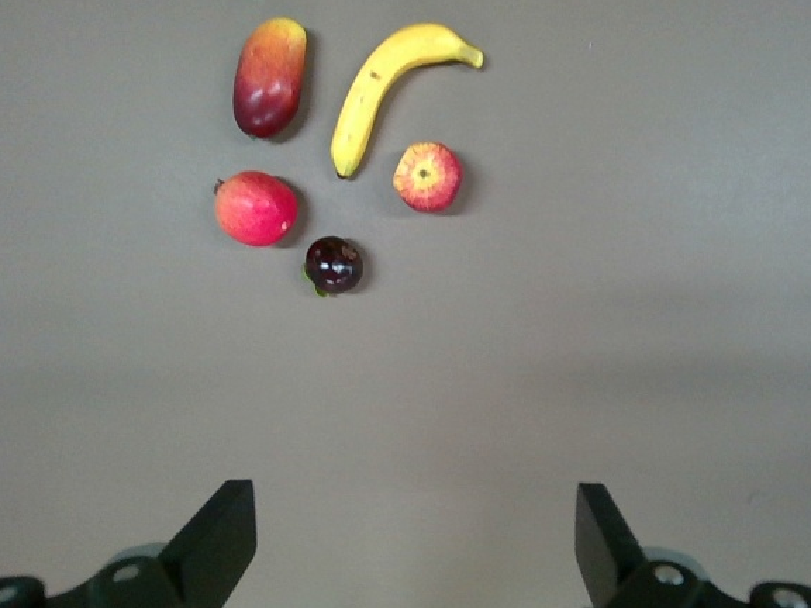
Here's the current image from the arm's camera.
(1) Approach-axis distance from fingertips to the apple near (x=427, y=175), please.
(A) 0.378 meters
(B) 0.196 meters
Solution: (A)
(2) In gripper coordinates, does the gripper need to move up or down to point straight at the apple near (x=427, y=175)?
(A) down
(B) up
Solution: (B)
